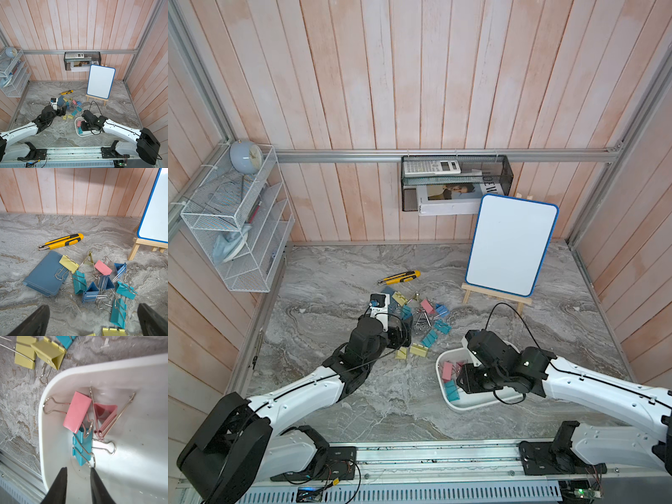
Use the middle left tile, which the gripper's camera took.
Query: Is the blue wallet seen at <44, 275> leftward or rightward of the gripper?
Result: Left
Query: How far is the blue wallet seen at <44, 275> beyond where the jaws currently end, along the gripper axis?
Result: ~116mm
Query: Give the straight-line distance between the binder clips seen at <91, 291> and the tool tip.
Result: ~104mm
